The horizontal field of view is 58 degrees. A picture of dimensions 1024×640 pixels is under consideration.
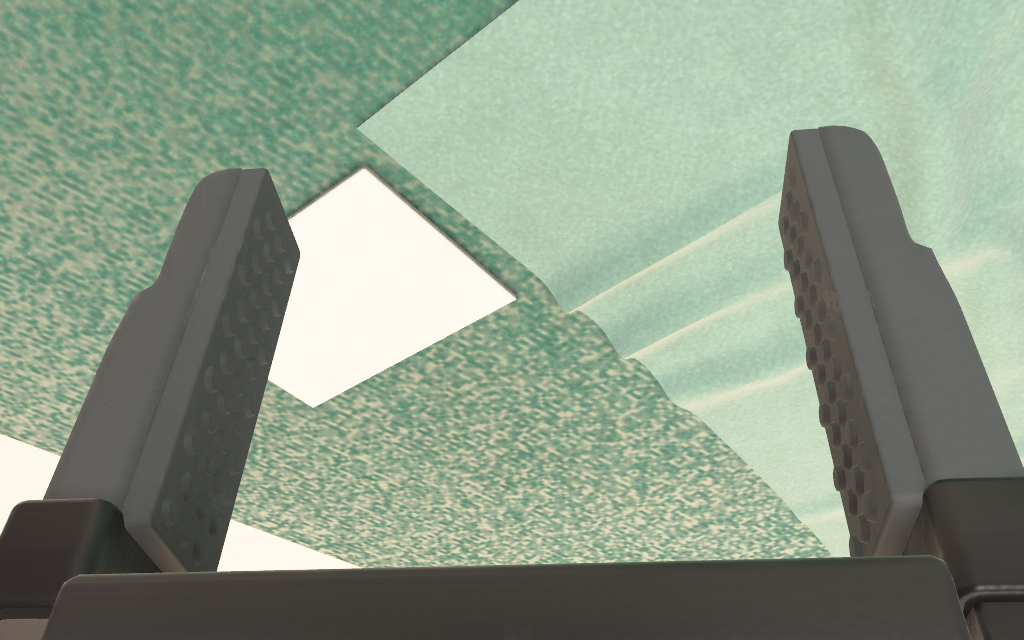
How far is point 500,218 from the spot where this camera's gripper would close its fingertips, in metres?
0.235

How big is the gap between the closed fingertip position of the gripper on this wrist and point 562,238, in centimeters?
24.2

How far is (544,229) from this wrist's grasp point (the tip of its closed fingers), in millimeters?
239

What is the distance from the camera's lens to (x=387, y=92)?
1.058 feet

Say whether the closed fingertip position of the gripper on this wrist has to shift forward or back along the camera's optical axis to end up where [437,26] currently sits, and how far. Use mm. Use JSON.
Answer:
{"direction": "forward", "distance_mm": 174}

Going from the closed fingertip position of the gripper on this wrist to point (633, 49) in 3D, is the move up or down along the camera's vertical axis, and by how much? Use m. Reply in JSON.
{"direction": "up", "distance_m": 0.072}

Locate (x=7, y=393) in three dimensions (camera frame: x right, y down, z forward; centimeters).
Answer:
(-25.1, 3.7, 46.3)

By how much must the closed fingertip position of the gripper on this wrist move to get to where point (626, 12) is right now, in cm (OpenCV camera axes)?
(3.4, -8.1, 16.7)

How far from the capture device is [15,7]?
303 mm

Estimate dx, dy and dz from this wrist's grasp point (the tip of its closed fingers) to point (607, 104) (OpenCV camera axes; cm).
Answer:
(3.1, -5.7, 19.3)

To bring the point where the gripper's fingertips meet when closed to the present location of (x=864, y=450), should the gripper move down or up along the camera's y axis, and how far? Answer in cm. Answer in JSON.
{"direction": "down", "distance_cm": 3.0}

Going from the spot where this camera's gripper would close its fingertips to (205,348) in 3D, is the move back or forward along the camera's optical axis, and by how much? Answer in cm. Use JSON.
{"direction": "back", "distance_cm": 2.4}

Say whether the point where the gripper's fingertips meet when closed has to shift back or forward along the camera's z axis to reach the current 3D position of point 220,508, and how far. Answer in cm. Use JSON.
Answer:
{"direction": "back", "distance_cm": 2.3}

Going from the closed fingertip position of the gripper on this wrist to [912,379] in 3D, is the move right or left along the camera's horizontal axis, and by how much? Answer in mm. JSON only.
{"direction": "right", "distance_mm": 37}

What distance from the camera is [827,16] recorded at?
295 millimetres

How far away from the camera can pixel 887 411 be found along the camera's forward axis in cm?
8.9

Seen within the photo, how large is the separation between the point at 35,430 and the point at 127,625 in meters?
0.471

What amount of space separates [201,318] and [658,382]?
0.348 m

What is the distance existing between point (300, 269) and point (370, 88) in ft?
0.312

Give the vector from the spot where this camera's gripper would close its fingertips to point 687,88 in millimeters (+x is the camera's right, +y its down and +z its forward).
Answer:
(58, -61, 187)
